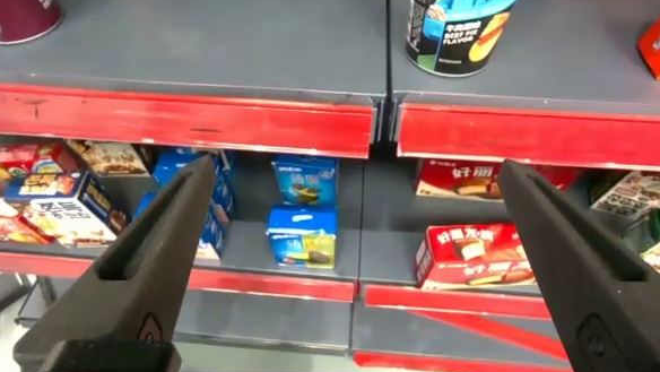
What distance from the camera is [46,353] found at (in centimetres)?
6.1

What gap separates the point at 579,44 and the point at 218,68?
0.976ft

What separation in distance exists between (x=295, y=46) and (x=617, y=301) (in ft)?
0.917

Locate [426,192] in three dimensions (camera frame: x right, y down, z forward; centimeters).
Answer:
(18.6, 1.3, 71.5)

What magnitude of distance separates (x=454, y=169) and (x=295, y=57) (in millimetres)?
435

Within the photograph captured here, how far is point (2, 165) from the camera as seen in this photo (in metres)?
0.627

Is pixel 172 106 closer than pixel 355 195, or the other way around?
pixel 172 106

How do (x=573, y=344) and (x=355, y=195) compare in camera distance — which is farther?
(x=355, y=195)

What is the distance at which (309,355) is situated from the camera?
1020 millimetres

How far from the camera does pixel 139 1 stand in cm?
33.8

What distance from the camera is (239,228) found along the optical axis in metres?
0.675

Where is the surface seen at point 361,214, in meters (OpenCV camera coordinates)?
(0.058, 0.053, 0.697)

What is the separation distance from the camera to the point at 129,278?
8.0 cm

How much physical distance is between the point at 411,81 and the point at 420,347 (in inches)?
31.63

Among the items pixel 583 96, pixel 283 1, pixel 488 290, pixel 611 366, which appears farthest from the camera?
pixel 488 290

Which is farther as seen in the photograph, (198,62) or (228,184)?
(228,184)

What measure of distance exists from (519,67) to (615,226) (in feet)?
1.818

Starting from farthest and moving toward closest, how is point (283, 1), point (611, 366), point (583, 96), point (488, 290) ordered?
point (488, 290) > point (283, 1) > point (583, 96) > point (611, 366)

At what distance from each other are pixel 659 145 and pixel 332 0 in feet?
0.961

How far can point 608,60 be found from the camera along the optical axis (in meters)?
0.293

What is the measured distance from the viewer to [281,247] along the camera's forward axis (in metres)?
0.578

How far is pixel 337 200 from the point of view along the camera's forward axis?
715mm

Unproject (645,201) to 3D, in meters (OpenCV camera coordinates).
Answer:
(0.556, 0.028, 0.643)
